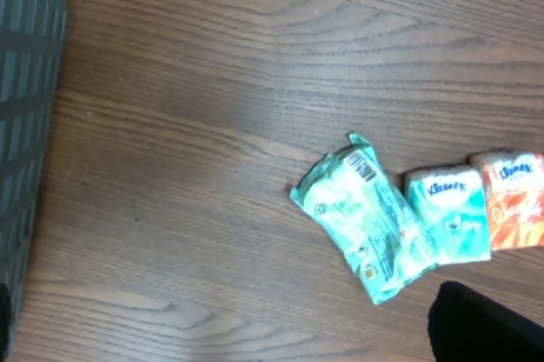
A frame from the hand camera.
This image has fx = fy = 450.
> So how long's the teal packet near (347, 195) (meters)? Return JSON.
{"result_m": 0.117}
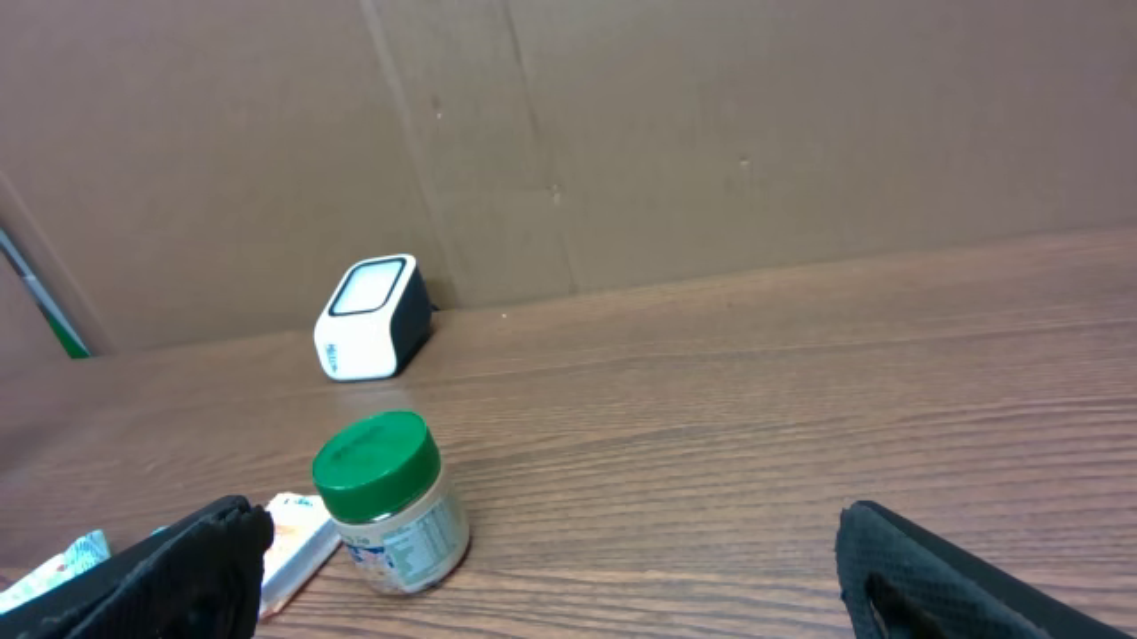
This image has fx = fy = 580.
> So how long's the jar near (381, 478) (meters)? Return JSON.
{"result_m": 0.100}
